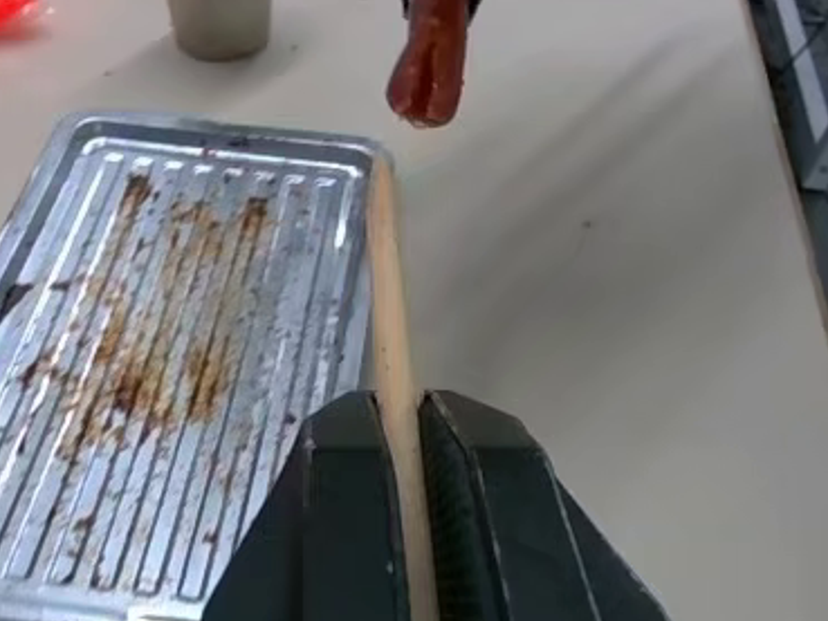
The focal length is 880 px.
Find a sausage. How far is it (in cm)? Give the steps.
Position in the image: (425, 84)
Opposite edges: (410, 26), (464, 39)
Apparent size = √((464 − 410)² + (39 − 26)²) = 56 px
Real size ≈ 1.2 cm
Distance from the camera = focal length × real size / apparent size = 880 × 1.2 / 56 = 18.9 cm
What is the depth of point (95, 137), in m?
0.361
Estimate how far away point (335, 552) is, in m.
0.067
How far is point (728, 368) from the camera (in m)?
0.290
